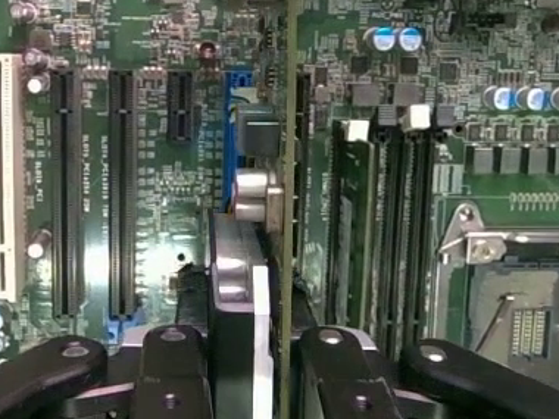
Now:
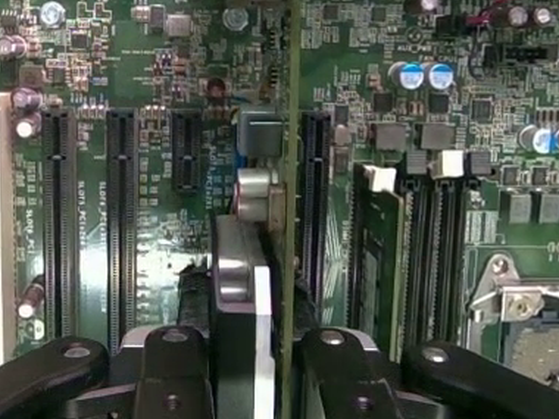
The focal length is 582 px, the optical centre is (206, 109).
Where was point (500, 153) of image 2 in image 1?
[466, 111]
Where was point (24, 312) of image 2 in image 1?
[34, 252]
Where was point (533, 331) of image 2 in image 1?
[496, 274]
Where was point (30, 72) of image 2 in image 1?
[39, 36]
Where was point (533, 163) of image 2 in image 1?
[495, 121]
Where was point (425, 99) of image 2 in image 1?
[398, 62]
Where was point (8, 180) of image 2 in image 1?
[19, 132]
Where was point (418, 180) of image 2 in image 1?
[389, 131]
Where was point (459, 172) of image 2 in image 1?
[426, 125]
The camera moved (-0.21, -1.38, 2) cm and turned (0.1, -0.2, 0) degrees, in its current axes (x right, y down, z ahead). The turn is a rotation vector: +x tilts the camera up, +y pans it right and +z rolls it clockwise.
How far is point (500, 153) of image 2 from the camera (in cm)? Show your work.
In image 1: (466, 111)
Lens distortion: small
With the camera's turn undone = (466, 111) rotated by (-0.1, 0.2, 0) degrees = (468, 112)
Parallax in y = 112 - 153 = -41 px
Pixels from centre = 112 - 109 = 3 px
Depth = (focal length · move down - pixels from centre · move ahead) / parallax = (582 · (-1.38) - 3 · 2) / (-41) = (-803.16 - 6) / (-41) = -809.16 / (-41) = 19.7 cm
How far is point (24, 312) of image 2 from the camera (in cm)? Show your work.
In image 1: (34, 252)
Lens distortion: small
With the camera's turn undone = (34, 252) rotated by (-0.1, 0.2, 0) degrees = (36, 253)
Parallax in y = 253 - 312 = -59 px
Pixels from centre = 253 - 109 = 144 px
Depth = (focal length · move down - pixels from centre · move ahead) / parallax = (582 · (-1.38) - 144 · 2) / (-59) = (-803.16 - 288) / (-59) = -1091.16 / (-59) = 18.5 cm
